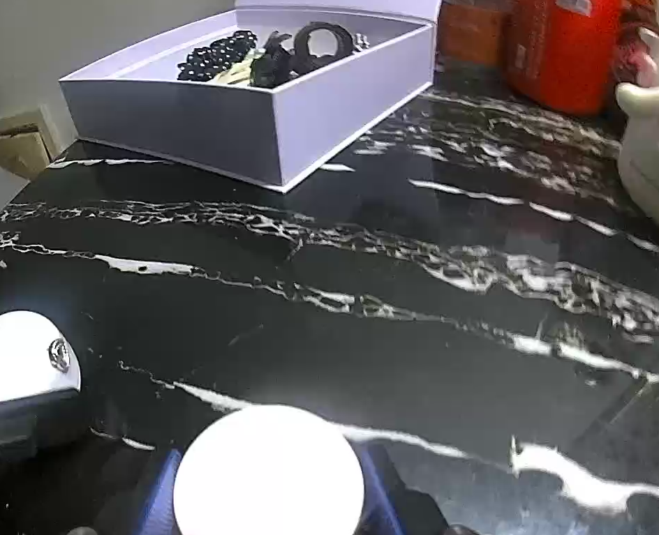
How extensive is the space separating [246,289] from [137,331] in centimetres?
4.9

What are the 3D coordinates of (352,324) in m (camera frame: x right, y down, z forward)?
(0.009, 0.022, 0.165)

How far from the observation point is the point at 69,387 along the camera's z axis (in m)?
0.117

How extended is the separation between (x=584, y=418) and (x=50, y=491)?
0.646ft

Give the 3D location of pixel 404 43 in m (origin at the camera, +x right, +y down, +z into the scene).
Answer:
(0.060, -0.167, 0.286)

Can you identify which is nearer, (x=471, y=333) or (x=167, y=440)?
(x=167, y=440)

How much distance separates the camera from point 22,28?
59.2 cm

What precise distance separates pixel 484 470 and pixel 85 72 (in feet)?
1.260

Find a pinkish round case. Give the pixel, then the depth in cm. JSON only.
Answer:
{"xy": [269, 499], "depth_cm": 9.5}

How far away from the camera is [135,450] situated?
125 millimetres

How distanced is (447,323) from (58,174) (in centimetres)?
28.7

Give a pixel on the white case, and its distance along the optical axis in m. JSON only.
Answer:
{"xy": [8, 359], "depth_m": 0.108}

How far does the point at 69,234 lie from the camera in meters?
0.216

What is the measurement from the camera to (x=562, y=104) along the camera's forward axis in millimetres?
335

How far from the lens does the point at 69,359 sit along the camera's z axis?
12.3cm

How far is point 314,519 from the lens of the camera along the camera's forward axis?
9.2cm

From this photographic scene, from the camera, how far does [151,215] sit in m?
0.222

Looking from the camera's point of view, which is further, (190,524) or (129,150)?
(129,150)

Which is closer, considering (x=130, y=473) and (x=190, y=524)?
(x=190, y=524)
